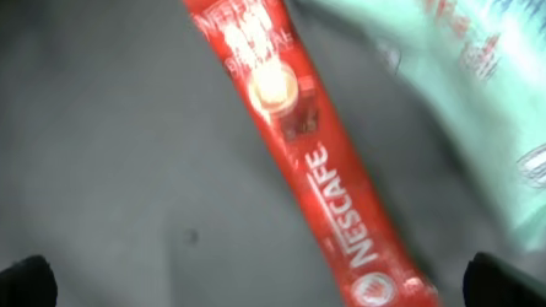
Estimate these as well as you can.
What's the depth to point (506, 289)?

8.2 centimetres

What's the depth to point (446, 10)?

12.0 centimetres

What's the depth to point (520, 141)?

12.6 centimetres

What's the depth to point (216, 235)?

16.1 centimetres

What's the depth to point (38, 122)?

15.8 centimetres

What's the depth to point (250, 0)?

14.0 centimetres

